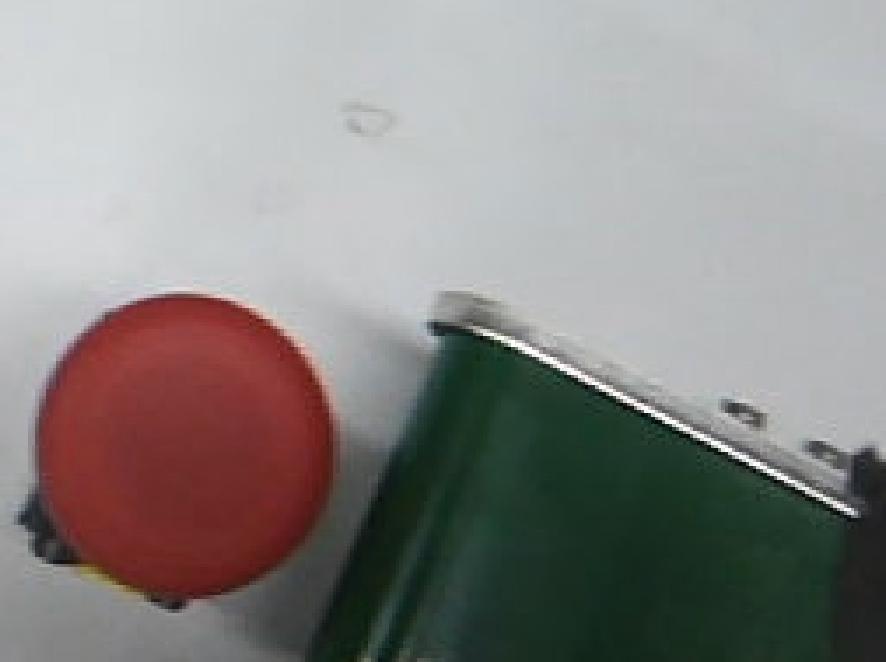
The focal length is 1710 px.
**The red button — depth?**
8.5in

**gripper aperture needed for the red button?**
1.5in

